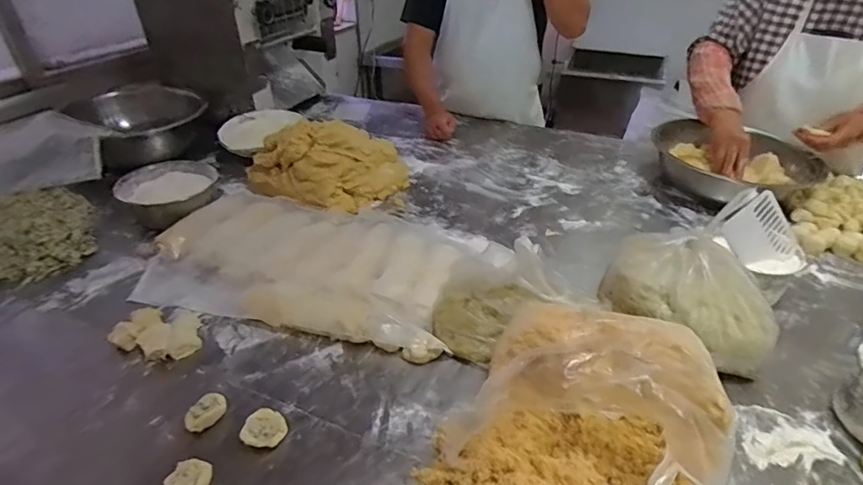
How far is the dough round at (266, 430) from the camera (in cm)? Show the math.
Opposite edges: (240, 429), (288, 429)
Physical size ≈ 6.2 cm
Apparent size = 288 - 240 = 48 px
Focal length ≈ 470 px
Distance = focal length · physical size / apparent size = 470 · 6.2 / 48 = 60.7 cm
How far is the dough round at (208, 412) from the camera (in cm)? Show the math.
Opposite edges: (187, 430), (224, 395)
Physical size ≈ 6.7 cm
Apparent size = √((224 - 187)² + (430 - 395)²) = 51 px
Distance = focal length · physical size / apparent size = 470 · 6.7 / 51 = 61.7 cm
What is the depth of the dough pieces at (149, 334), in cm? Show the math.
Opposite edges: (107, 337), (202, 340)
Physical size ≈ 15.0 cm
Apparent size = √((202 - 107)² + (340 - 337)²) = 95 px
Distance = focal length · physical size / apparent size = 470 · 15.0 / 95 = 74.2 cm
